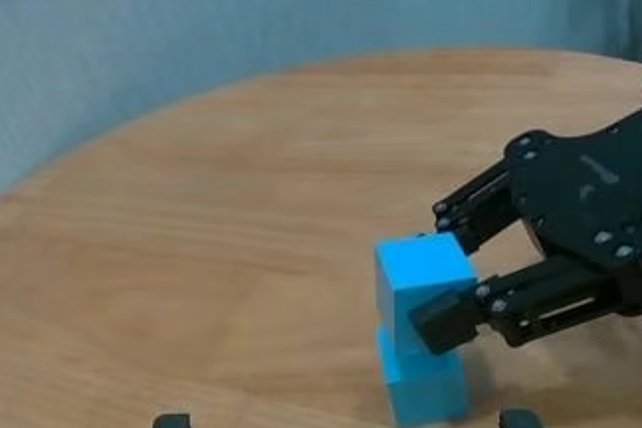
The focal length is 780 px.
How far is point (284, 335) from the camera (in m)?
0.373
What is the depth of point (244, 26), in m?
0.678
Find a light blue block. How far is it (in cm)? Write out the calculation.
Position in the image: (427, 397)
Endpoints: (385, 380), (459, 366)
Apparent size = sqrt((459 - 385)^2 + (380 - 366)^2) = 75 px
True size ≈ 2.9 cm
Depth = focal length * true size / apparent size = 780 * 2.9 / 75 = 30.2 cm
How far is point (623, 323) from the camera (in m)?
0.330
